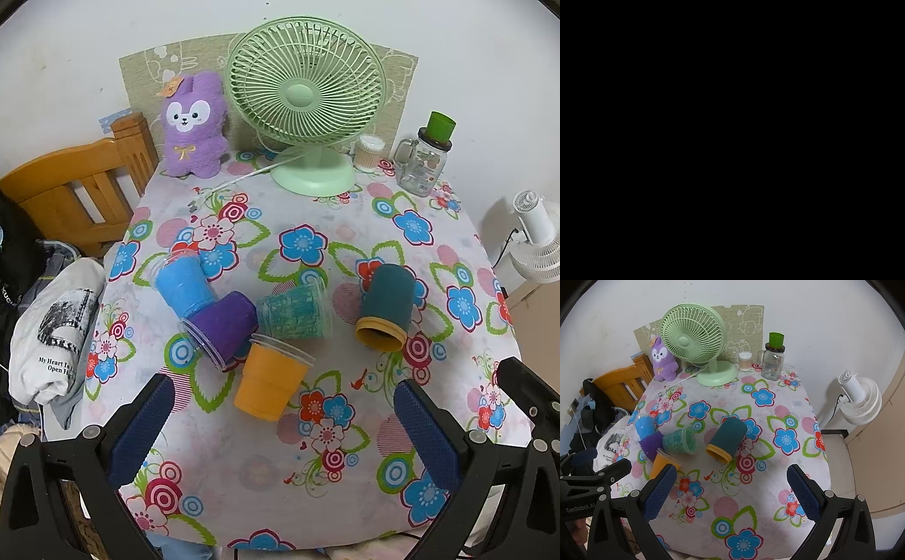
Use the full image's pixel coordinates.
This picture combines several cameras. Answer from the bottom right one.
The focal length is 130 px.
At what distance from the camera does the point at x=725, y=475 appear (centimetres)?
about 31.1 centimetres
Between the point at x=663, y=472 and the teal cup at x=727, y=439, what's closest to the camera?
the point at x=663, y=472
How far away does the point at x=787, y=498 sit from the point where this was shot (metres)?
about 0.264 metres
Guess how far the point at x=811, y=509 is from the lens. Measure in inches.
about 2.4 inches
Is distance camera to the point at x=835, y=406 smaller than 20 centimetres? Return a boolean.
false
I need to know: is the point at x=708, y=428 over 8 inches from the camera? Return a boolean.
true
